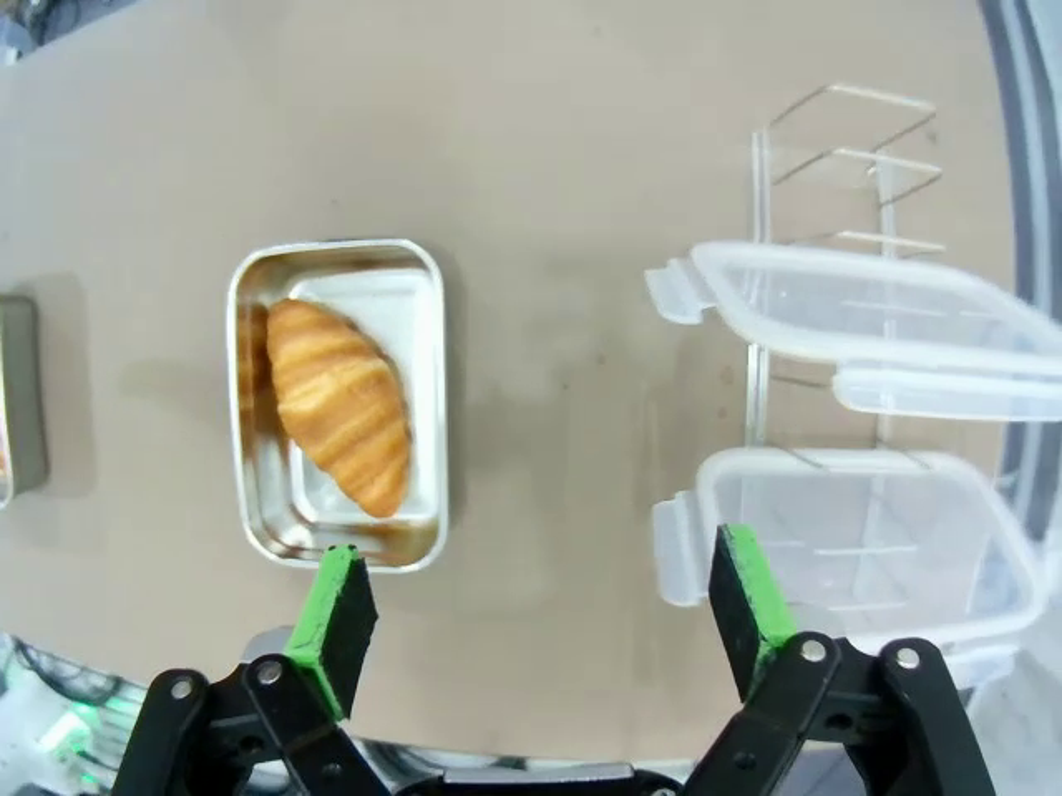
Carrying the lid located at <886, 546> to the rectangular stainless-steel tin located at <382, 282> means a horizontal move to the left in the frame.
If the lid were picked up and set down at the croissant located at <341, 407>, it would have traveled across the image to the left.
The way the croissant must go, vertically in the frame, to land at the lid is down.
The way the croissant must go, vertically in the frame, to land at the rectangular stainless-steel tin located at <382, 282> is up.
